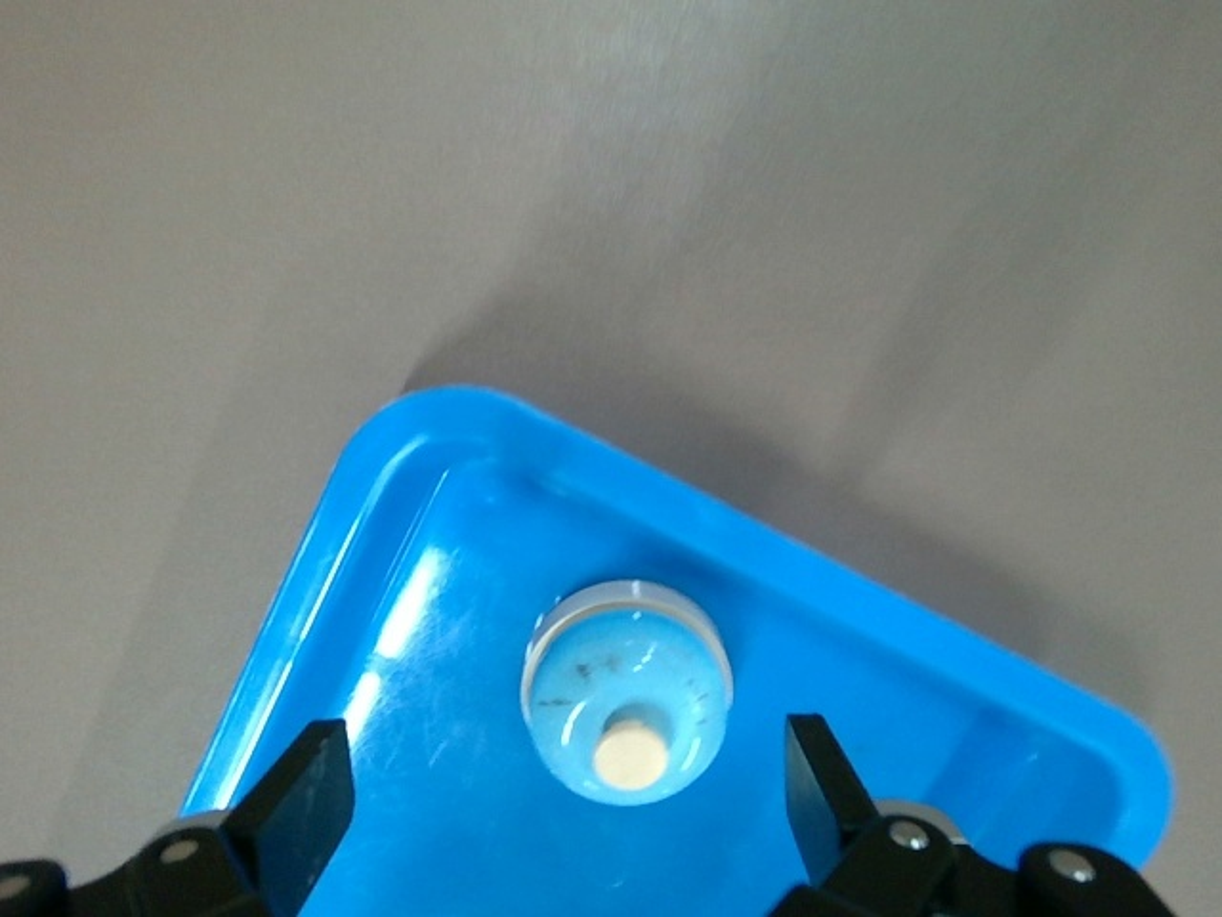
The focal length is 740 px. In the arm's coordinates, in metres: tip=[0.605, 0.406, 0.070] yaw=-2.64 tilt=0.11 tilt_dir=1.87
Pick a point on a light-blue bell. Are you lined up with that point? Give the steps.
Light-blue bell: at (627, 686)
Spot straight below the gripper: (578, 641)
Gap right in the image ≈ 0.014 m
Gap up in the image ≈ -0.010 m
Image right, in the arm's axes = (cos(yaw), sin(yaw)) = (cos(-2.64), sin(-2.64)) = (-0.877, -0.481)
Image up, in the arm's axes = (-sin(yaw), cos(yaw)) = (0.481, -0.877)
Move = gap right × image right + gap up × image up = 0.014 × (-0.877, -0.481) + (-0.010) × (0.481, -0.877) = (-0.017, 0.002) m
New position = tip + move = (0.605, 0.406) + (-0.017, 0.002) = (0.588, 0.408) m
Length of the move = √((-0.017)² + 0.002²) = 0.017 m
Lined up (within 0.02 m)? 0.017 < 0.02, so yes
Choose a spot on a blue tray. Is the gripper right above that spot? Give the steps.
Blue tray: at (306, 595)
Spot straight below the gripper: (578, 641)
Gap right in the image ≈ -0.070 m
Gap up in the image ≈ 0.018 m
Image right, in the arm's axes = (cos(yaw), sin(yaw)) = (cos(-2.64), sin(-2.64)) = (-0.877, -0.481)
Image up, in the arm's axes = (-sin(yaw), cos(yaw)) = (0.481, -0.877)
Move = gap right × image right + gap up × image up = -0.070 × (-0.877, -0.481) + 0.018 × (0.481, -0.877) = (0.070, 0.018) m
New position = tip + move = (0.605, 0.406) + (0.070, 0.018) = (0.675, 0.424) m
Length of the move = √(0.070² + 0.018²) = 0.072 m
Lined up (within 0.02 m)? 0.072 ≥ 0.02, so no
